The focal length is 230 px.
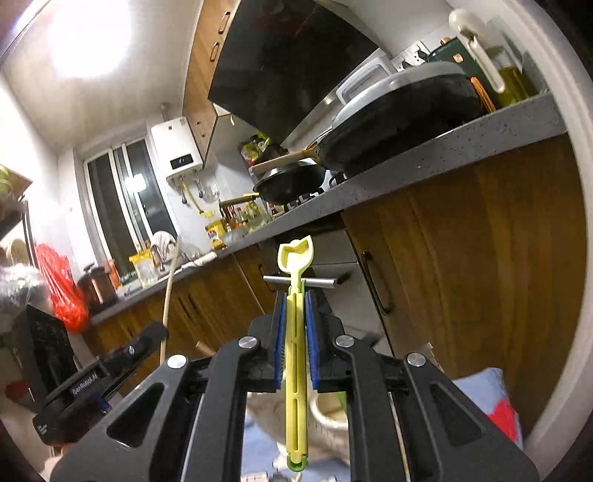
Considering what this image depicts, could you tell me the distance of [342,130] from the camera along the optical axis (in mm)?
282

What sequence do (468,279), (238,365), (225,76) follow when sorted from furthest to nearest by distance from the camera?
(225,76) > (468,279) > (238,365)

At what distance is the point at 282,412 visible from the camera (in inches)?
6.65

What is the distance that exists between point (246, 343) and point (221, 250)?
1.329 meters

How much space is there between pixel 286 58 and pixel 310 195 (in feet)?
2.256

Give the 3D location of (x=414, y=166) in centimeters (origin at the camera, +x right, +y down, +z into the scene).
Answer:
(15.2, -9.6, 24.6)

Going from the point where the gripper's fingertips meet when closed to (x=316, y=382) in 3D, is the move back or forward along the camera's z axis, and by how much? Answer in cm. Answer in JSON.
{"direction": "back", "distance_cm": 6.2}

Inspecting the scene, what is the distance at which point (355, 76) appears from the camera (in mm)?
316

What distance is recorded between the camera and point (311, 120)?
106.9cm

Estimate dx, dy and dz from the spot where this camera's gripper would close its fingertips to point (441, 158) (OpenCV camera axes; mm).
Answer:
(170, -135, 81)

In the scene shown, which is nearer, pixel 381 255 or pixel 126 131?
pixel 381 255

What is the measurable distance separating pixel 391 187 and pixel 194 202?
182.9cm

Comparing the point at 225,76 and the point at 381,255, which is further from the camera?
the point at 225,76

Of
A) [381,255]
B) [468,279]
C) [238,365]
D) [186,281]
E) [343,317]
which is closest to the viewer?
[238,365]

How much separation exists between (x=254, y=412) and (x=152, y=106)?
2447 mm

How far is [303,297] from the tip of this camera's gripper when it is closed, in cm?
1.3

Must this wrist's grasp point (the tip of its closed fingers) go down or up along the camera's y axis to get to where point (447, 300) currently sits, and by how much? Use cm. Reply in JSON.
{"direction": "down", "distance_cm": 5.8}

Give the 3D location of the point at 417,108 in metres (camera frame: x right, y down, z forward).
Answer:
(0.150, -0.163, 0.211)

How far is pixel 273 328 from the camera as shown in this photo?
0.092 metres

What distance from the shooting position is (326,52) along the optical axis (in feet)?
2.196

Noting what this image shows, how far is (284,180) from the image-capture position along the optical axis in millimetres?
1021

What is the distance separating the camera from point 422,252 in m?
0.320

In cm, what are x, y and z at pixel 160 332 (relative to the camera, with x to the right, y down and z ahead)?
(-11.8, 7.9, 16.6)

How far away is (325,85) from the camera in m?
0.834

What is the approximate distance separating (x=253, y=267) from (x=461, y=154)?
3.570 feet

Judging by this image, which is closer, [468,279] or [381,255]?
[468,279]

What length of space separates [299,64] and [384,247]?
0.889 m
